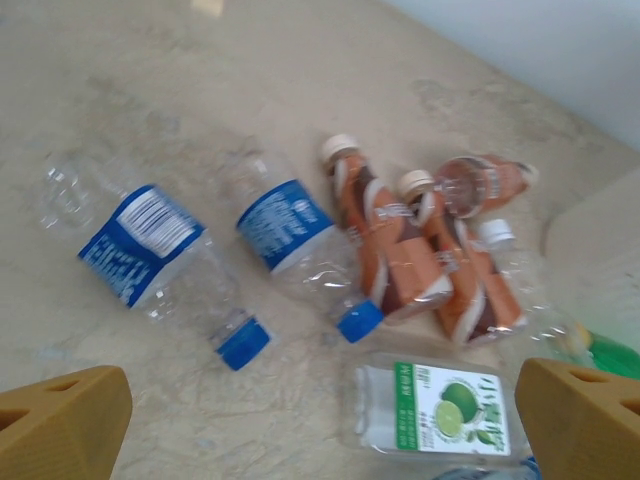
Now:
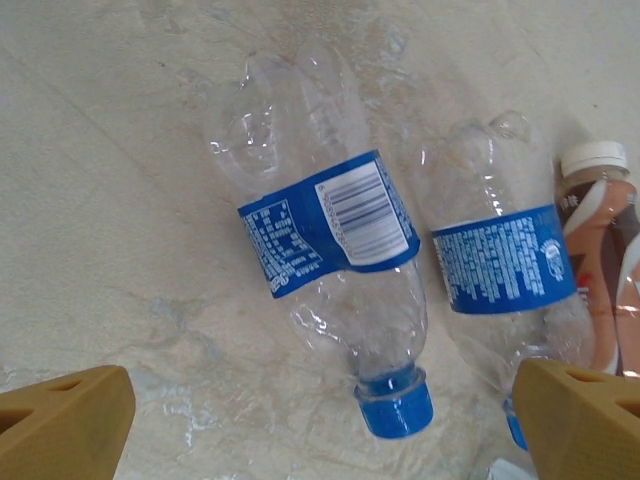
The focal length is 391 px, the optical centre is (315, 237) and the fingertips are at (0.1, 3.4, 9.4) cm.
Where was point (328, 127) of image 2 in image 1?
[112, 181]
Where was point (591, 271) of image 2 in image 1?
[353, 214]
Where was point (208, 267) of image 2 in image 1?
[76, 310]
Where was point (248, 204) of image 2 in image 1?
[83, 249]
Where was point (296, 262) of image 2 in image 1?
[131, 273]
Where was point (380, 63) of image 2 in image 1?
[163, 139]
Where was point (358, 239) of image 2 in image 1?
[156, 238]
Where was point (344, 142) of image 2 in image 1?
[125, 186]
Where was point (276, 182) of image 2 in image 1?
[95, 226]
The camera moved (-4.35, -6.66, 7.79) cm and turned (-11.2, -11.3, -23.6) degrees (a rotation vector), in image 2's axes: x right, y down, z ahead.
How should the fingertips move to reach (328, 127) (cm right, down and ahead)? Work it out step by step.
In image 1: (112, 181)
Lens distortion: small
Corrected for the turn = (112, 181) rotated by (11.2, 11.3, 23.6) degrees = (244, 46)
Parallax in x = 244 − 328 = -84 px
Pixels from centre = 244 − 315 = -71 px
Depth = (focal length × move right − pixels from centre × move ahead) ÷ parallax = (391 × (-4.35) − (-71) × 7.79) ÷ (-84) = (-1700.85 − (-553.09)) ÷ (-84) = -1147.76 ÷ (-84) = 13.7 cm
Right of the camera = (x − centre x) × depth ÷ focal length = (328 − 315) × 13.7 ÷ 391 = 0.5 cm
Down from the camera = (y − centre y) × depth ÷ focal length = (127 − 237) × 13.7 ÷ 391 = -3.9 cm
Offset = (right, down, depth) − fingertips = (0.5, -3.9, 13.7) − (0.1, 3.4, 9.4) = (0.4, -7.3, 4.3) cm
Between the fingers? no
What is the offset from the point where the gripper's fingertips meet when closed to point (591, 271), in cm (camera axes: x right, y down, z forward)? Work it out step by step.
In image 1: (353, 214)
Lens distortion: small
Corrected for the turn = (353, 214) rotated by (11.2, 11.3, 23.6) degrees = (456, 170)
Parallax in x = 456 − 591 = -135 px
Pixels from centre = 456 − 315 = 141 px
Depth = (focal length × move right − pixels from centre × move ahead) ÷ parallax = (391 × (-4.35) − 141 × 7.79) ÷ (-135) = (-1700.85 − 1098.39) ÷ (-135) = -2799.24 ÷ (-135) = 20.7 cm
Right of the camera ≈ 14.8 cm
Down from the camera ≈ 1.8 cm
Offset = (right, down, depth) − fingertips = (14.8, 1.8, 20.7) − (0.1, 3.4, 9.4) = (14.7, -1.6, 11.3) cm
Between the fingers? no
